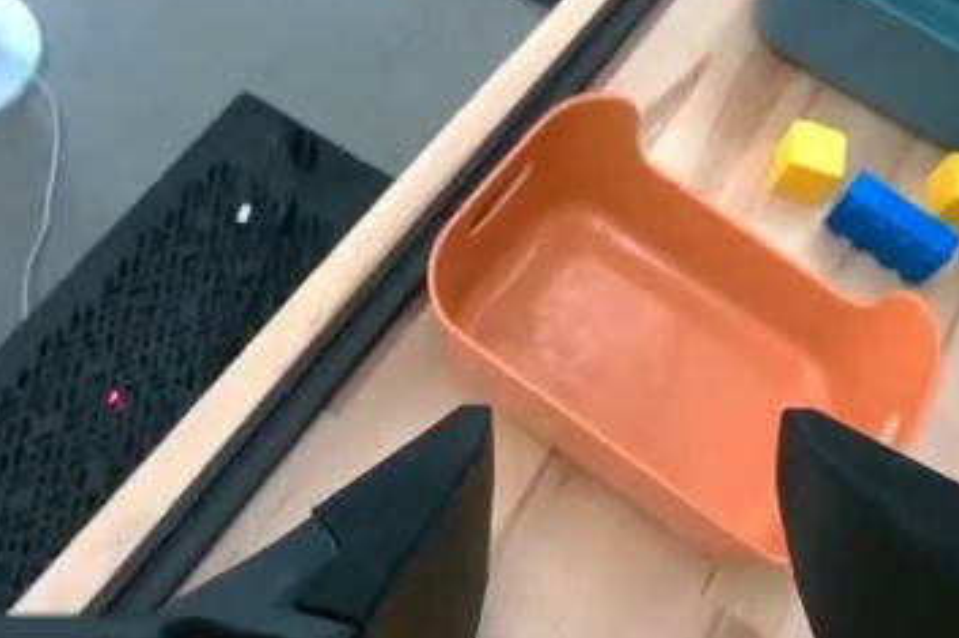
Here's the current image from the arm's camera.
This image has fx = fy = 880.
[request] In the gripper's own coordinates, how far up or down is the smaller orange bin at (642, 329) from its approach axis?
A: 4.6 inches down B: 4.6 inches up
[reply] A
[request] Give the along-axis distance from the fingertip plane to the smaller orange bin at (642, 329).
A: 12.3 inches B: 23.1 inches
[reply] A
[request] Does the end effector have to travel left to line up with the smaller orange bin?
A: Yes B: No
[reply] B
